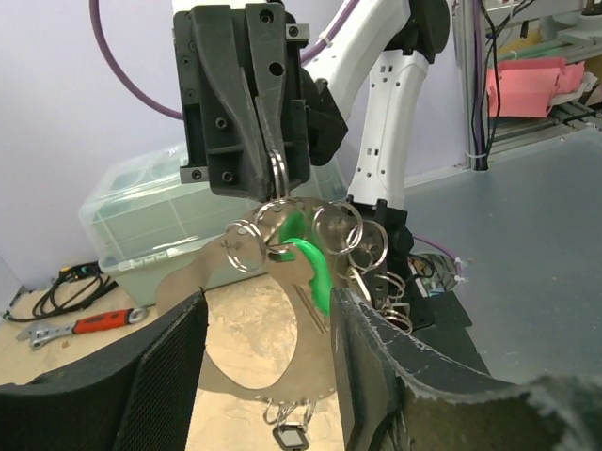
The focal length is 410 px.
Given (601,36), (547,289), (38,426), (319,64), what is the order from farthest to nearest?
1. (601,36)
2. (547,289)
3. (319,64)
4. (38,426)

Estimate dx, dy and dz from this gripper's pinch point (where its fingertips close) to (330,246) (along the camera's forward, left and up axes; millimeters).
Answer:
(16, -22, 17)

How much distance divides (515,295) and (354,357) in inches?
20.08

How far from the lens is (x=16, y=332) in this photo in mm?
754

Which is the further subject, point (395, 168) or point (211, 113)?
point (395, 168)

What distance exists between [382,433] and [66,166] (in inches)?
34.24

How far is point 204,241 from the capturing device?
24.78 inches

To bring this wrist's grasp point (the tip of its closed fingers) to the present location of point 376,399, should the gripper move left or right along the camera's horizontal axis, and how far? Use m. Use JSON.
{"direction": "right", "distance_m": 0.024}

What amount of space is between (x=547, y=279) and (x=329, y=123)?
1.287 feet

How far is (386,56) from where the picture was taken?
0.49 meters

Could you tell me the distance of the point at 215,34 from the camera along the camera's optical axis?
0.21m

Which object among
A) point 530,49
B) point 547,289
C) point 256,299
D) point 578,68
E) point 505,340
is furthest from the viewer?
point 530,49

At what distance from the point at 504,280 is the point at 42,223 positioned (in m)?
0.88

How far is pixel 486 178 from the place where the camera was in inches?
30.43

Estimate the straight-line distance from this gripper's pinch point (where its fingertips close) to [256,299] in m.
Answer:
0.53

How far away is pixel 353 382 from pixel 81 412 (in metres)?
0.07

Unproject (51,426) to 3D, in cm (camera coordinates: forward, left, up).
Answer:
(4.8, 3.0, -2.4)

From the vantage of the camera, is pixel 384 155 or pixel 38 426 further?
pixel 384 155

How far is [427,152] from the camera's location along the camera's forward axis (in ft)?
2.67

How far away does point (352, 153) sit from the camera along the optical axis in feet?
2.66

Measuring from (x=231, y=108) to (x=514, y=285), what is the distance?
0.50 metres

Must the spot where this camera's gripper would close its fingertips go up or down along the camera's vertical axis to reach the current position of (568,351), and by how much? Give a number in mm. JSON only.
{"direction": "down", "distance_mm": 115}

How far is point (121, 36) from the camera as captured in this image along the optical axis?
2.196 ft

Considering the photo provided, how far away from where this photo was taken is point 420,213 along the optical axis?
733 mm

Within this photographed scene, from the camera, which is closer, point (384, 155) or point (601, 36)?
point (384, 155)

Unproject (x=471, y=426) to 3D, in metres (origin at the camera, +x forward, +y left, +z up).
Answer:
(0.044, -0.019, -0.022)

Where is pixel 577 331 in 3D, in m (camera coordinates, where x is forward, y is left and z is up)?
(0.466, -0.319, -0.122)
